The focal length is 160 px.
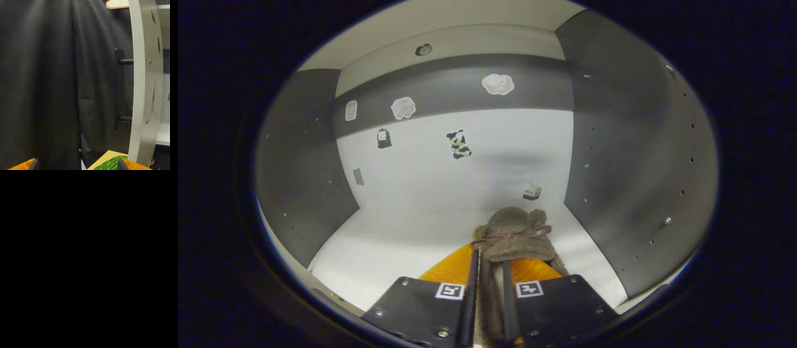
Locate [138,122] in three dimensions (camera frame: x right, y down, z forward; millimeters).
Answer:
(71, 56, 198)

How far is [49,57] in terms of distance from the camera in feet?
2.287

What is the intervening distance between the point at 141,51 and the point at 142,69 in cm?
2.6

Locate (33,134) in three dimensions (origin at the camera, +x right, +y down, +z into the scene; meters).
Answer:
(-0.212, 0.232, 0.607)

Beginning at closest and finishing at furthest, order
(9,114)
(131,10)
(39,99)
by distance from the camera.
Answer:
(131,10) < (9,114) < (39,99)

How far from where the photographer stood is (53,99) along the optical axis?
706 millimetres

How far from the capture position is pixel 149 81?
0.699 ft

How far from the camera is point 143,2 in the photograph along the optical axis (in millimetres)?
209

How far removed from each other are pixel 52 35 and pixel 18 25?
0.191m

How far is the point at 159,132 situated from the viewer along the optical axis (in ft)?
1.554

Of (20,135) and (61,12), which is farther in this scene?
(61,12)

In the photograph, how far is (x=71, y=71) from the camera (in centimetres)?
80.9

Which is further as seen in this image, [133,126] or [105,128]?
[105,128]

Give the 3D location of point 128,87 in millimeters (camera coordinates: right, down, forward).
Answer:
(209, 12, 746)

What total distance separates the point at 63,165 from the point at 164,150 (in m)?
0.523

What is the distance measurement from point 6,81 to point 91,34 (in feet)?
1.648

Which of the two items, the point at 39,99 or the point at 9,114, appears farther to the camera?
the point at 39,99

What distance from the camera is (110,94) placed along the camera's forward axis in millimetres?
794

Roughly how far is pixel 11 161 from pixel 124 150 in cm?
59.2

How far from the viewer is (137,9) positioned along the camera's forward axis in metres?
0.181

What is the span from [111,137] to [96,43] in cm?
57.5

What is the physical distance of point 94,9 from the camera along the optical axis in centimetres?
76.6

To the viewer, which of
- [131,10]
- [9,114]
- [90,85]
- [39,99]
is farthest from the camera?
[90,85]
